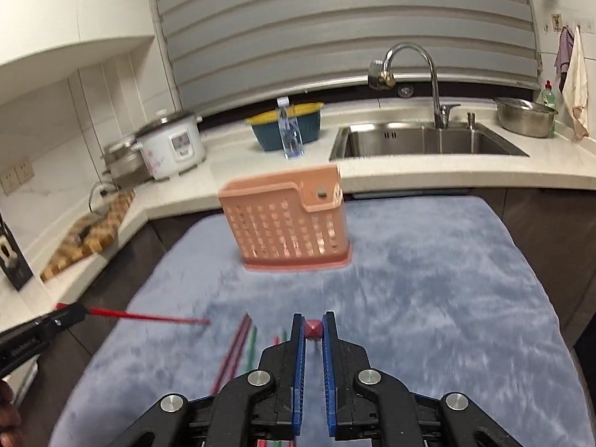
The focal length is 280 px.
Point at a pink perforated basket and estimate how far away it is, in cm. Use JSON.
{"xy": [286, 219], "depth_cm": 40.3}
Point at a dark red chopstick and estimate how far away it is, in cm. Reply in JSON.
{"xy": [198, 322], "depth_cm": 38.7}
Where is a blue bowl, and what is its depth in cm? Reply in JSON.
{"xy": [263, 125], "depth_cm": 81.3}
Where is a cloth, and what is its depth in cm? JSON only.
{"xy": [445, 305], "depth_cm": 32.0}
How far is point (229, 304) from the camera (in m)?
0.409
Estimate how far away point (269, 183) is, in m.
0.436
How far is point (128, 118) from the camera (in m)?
1.019
